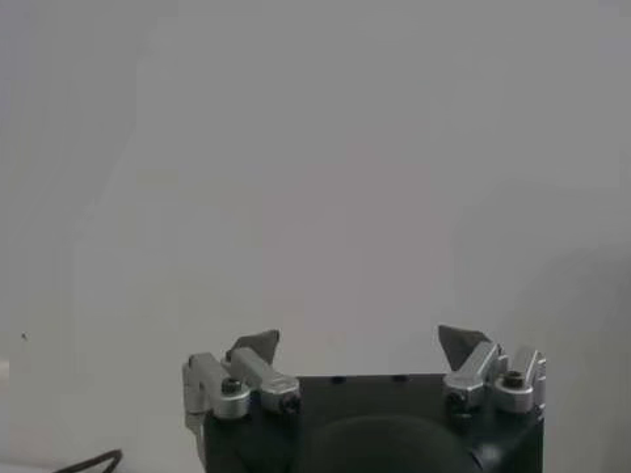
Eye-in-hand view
1. Give me the range from the camera to pixel 487,277.
20.6 in.
2. Estimate the distance that separates pixel 420,224 and pixel 256,203.
7.9 in.
3. the camera and pixel 558,447 more than 30 in apart?
No.
4. How much distance separates the camera from pixel 282,290?
20.1 in.
5. Straight-line distance, pixel 487,277 to pixel 179,287?
14.6 in.
6. Along the viewing direction, how far away is pixel 420,224?
20.7 in.
7. What's the camera depth reading for pixel 179,287?
20.0 in.
